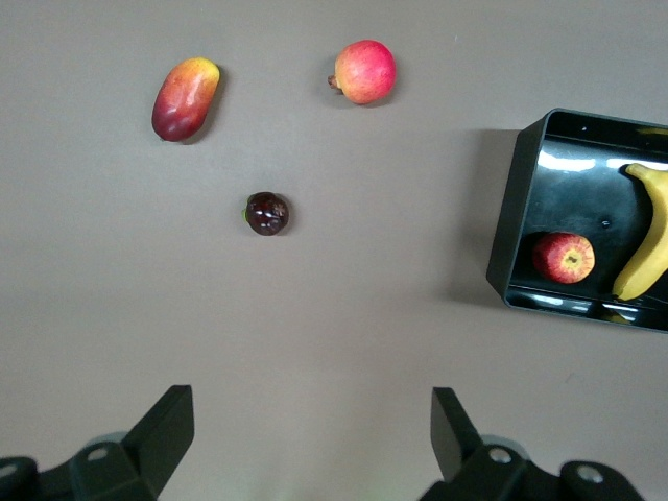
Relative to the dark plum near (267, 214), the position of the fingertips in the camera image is lower.
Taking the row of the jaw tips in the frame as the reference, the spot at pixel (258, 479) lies below it.
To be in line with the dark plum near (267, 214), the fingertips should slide 3.3 inches left.
